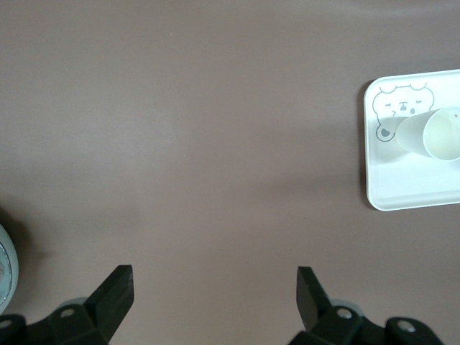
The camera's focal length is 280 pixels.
Input: For the next grasp on the cup at x=433, y=140, shift left or shift right? Format: JSON
Output: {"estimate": "right"}
Input: how much do we shift the wrist sideways to center the fingers on the tray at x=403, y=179
Give it in centimeters. Format: JSON Positive means right.
Output: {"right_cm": 30.2}
Input: From what the wrist cam shows, up or down to be dead-on the tray? Format: JSON
Output: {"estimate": "up"}
Input: How far in front of the tool tip does the cup at x=433, y=140 sit along the approach axis, ignoring sideways offset? Give it in centimeters. Format: JSON
Output: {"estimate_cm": 28.5}
